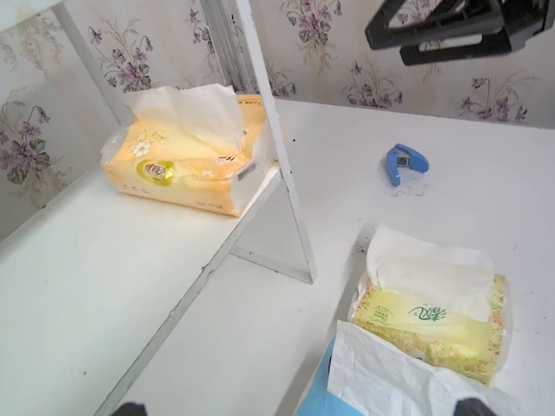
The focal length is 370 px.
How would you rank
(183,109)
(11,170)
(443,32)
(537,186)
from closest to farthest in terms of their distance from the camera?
(443,32)
(183,109)
(537,186)
(11,170)

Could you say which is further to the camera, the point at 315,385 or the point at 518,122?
the point at 518,122

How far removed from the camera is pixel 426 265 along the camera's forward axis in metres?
0.354

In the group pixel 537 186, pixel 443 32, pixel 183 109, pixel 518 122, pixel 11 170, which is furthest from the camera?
pixel 518 122

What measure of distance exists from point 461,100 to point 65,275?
2.079ft

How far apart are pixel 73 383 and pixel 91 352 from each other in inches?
0.70

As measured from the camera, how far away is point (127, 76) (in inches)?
26.26

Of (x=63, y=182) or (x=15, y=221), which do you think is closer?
(x=15, y=221)

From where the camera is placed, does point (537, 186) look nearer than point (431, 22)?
No

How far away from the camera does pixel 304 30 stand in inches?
27.93

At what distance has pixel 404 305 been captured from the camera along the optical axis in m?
0.336

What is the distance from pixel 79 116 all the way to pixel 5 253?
0.351 meters

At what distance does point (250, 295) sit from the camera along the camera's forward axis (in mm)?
436

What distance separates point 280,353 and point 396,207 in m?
0.227

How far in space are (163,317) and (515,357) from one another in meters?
0.306

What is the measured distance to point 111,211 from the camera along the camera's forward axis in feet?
1.077

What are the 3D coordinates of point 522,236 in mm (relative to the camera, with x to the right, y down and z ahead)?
(279, 30, 400)

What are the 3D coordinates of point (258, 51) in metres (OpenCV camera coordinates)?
(-0.012, -0.100, 0.253)

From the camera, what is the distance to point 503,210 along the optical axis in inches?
16.85

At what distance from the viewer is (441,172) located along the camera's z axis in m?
0.495

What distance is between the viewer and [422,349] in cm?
31.0

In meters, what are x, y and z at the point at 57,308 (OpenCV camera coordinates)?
(-0.151, 0.065, 0.267)

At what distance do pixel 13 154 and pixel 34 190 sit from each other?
0.055 meters
